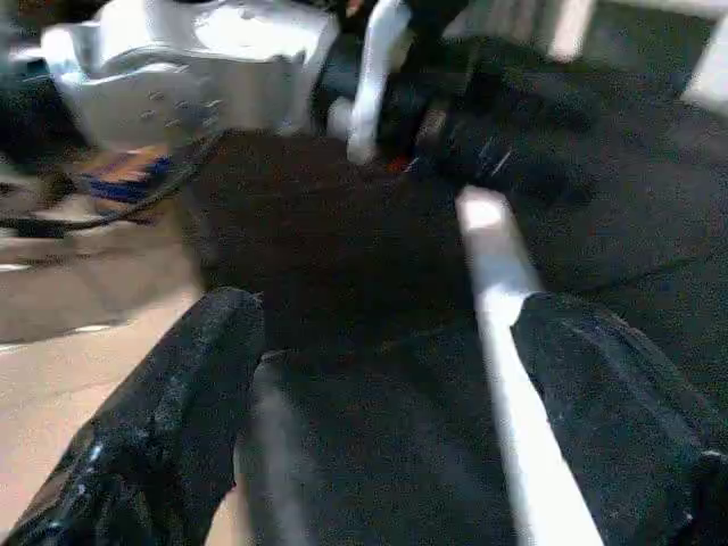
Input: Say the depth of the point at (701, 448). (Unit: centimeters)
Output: about 6.1 cm
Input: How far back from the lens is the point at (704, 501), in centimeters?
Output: about 6.0 cm
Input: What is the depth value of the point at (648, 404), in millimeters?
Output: about 69 mm
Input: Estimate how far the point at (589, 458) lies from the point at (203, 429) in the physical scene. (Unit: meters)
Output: about 0.069 m
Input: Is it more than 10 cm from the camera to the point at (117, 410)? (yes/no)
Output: no
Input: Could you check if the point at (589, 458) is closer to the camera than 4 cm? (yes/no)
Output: no
